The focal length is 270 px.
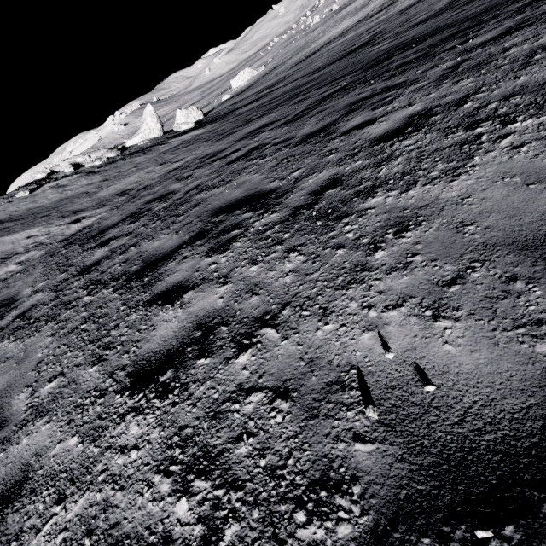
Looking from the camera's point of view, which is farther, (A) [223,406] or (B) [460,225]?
(B) [460,225]

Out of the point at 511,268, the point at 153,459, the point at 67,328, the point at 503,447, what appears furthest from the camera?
the point at 67,328

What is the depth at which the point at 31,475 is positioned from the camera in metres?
2.06

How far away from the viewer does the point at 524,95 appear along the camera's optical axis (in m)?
3.03

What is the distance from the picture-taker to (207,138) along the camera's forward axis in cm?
1231

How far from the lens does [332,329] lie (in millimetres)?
1847

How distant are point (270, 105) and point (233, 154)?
7359 millimetres

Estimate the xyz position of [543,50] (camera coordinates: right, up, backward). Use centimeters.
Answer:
(371, 304, -374)

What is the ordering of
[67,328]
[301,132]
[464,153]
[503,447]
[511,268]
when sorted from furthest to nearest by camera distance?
1. [301,132]
2. [67,328]
3. [464,153]
4. [511,268]
5. [503,447]

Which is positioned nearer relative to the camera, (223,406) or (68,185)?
(223,406)

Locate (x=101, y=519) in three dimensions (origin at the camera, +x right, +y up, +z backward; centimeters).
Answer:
(-100, -143, -159)

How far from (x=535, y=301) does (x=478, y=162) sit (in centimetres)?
167

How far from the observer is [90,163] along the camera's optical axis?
17859 mm

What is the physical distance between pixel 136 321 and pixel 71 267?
4.04 meters

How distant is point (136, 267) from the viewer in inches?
168

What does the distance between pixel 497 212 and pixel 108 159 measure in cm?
2155

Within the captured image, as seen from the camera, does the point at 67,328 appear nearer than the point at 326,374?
No

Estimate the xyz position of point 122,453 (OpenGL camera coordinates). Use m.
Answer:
(-1.02, -1.23, -1.85)

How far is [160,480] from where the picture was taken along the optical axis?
1602 millimetres

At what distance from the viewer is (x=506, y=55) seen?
426cm

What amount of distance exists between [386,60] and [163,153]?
10692 mm

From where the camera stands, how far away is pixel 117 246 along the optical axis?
5621 millimetres

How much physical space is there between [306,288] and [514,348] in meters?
1.31
